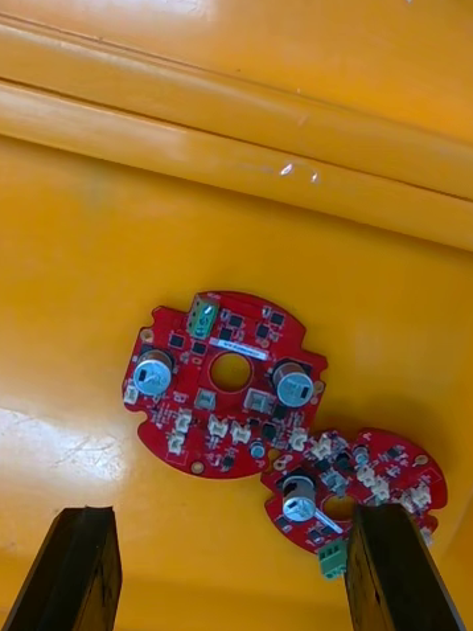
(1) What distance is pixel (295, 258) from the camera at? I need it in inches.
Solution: Looking through the camera, pixel (295, 258) is about 9.2in away.
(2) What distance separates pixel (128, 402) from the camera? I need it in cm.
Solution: The distance from the camera to pixel (128, 402) is 23.9cm.
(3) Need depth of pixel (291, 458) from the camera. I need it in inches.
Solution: From where the picture was taken, pixel (291, 458) is about 10.4in away.
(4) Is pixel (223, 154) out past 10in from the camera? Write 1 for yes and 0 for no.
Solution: 0
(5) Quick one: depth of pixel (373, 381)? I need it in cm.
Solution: Pixel (373, 381) lies at roughly 25.9cm from the camera.
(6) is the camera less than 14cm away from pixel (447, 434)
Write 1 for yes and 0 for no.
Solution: 0
